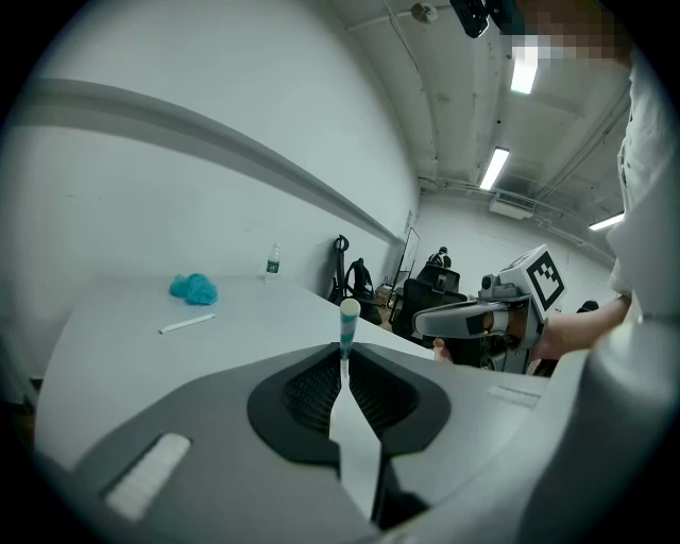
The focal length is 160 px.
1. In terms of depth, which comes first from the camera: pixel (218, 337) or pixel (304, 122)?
pixel (218, 337)
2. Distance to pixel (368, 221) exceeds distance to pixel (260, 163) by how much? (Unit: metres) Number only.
1.358
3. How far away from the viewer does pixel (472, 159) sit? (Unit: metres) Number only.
2.143
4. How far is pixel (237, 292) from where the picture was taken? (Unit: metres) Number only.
0.623
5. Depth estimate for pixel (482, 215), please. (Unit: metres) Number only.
3.146
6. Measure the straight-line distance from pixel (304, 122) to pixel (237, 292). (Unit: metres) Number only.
1.089
